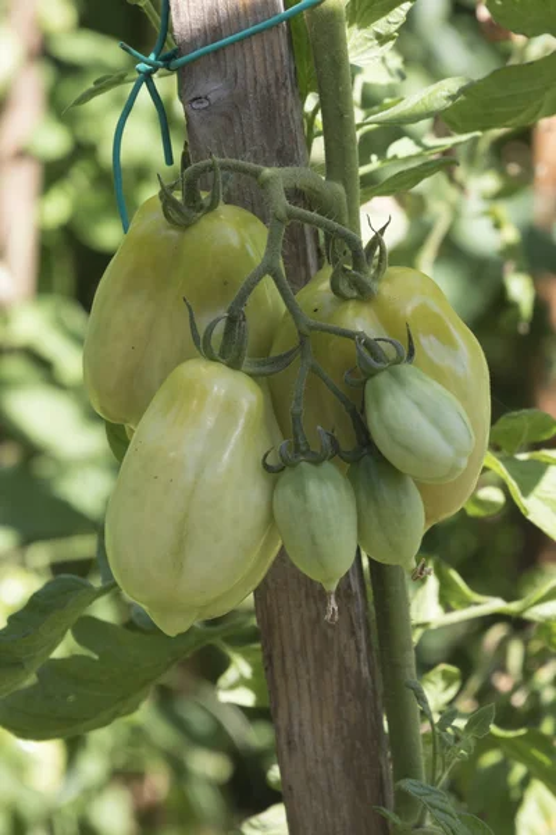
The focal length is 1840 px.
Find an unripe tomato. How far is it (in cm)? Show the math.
Location: (195, 498)
Edges: (173, 632), (217, 365)
Span in the image = sqrt((217 - 173)^2 + (632 - 365)^2) = 271 px
Actual span ≈ 8.3 cm
Depth = focal length * actual span / span in the image = 1840 * 8.3 / 271 = 56.4 cm
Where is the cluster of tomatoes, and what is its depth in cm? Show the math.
Location: (238, 418)
Edges: (88, 380), (480, 468)
Span in the image = sqrt((480 - 88)^2 + (468 - 380)^2) = 402 px
Actual span ≈ 12.5 cm
Depth = focal length * actual span / span in the image = 1840 * 12.5 / 402 = 57.2 cm
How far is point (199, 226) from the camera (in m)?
0.611
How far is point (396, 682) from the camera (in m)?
0.661
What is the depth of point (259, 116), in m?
0.663
